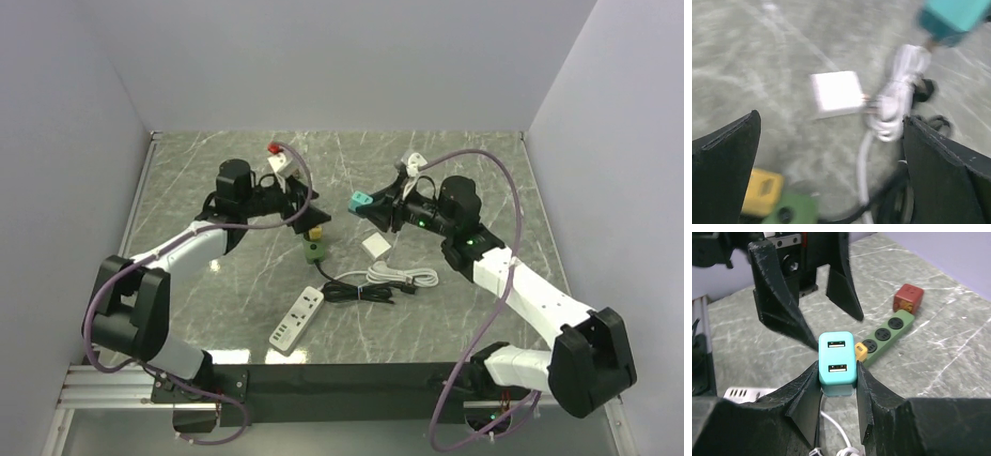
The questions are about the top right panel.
[INFO] range to the white square adapter at (837, 92): 34 centimetres.
